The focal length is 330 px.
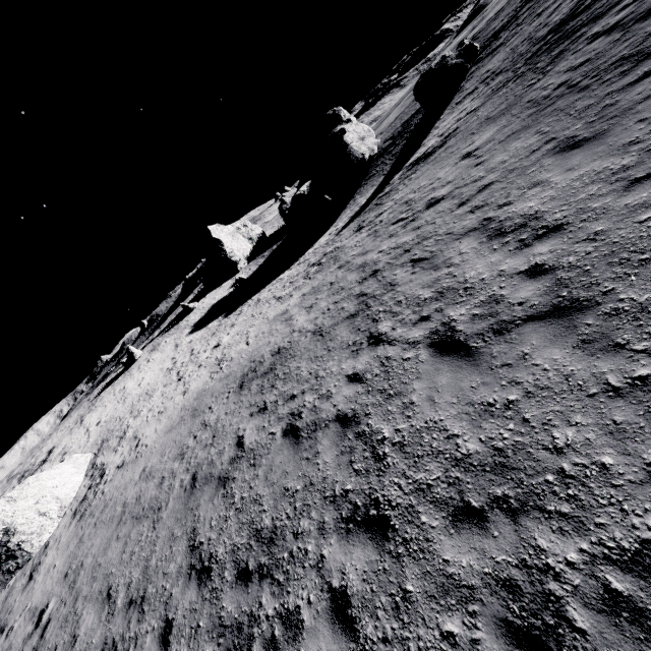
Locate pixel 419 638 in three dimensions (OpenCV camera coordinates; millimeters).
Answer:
(952, 3164, 3293)

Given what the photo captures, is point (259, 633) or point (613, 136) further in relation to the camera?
point (613, 136)

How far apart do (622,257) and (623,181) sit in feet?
6.53

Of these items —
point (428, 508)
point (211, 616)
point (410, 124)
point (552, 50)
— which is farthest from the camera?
point (410, 124)

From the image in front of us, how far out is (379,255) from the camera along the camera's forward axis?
40.5ft

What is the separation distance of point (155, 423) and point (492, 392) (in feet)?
56.5

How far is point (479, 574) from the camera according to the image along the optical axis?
10.8 ft

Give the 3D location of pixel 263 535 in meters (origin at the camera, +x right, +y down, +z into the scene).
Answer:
(-1.12, 3.83, 5.93)

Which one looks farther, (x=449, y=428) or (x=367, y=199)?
(x=367, y=199)

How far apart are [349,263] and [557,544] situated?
13.0 metres

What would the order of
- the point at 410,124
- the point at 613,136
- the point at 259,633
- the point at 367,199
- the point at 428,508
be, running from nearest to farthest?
the point at 428,508 < the point at 259,633 < the point at 613,136 < the point at 367,199 < the point at 410,124

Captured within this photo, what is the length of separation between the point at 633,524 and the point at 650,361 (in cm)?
170

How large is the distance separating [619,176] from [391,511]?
6728 millimetres

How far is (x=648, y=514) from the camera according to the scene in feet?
9.03

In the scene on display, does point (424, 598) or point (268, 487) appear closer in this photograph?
point (424, 598)

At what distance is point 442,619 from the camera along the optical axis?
3.26 meters

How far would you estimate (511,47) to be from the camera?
71.5 ft

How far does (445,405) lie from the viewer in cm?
505

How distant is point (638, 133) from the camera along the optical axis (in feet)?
19.8

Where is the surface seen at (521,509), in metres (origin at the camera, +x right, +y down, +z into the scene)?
(2.06, 1.93, 3.43)

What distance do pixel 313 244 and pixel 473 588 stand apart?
33.1 metres

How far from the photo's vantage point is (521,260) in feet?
19.9

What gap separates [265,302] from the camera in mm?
24094
